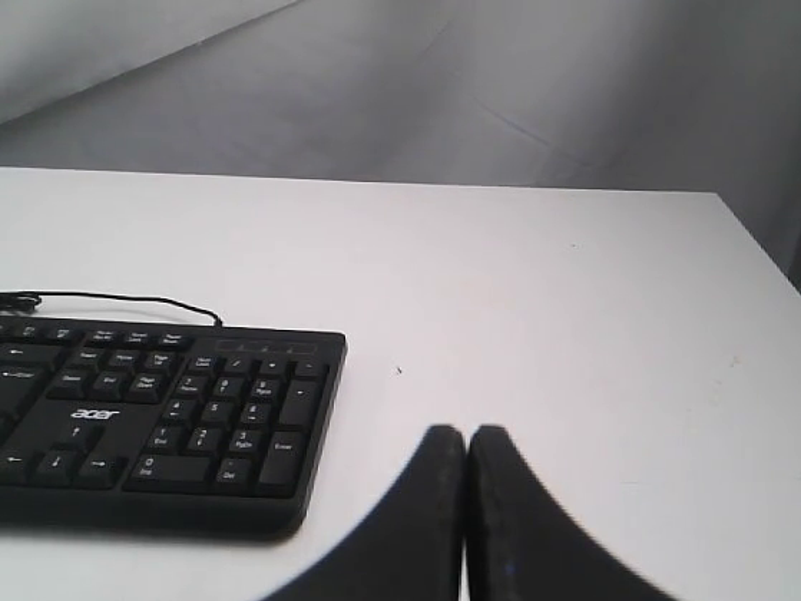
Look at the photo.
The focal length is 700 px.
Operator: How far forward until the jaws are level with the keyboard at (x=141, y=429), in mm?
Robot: 209 mm
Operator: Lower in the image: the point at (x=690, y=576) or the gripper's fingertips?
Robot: the point at (x=690, y=576)
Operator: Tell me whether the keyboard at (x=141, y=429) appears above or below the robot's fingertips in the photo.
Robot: above
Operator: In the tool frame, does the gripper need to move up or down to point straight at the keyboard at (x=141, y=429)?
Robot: down
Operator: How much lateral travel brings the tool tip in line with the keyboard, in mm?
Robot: left 155 mm
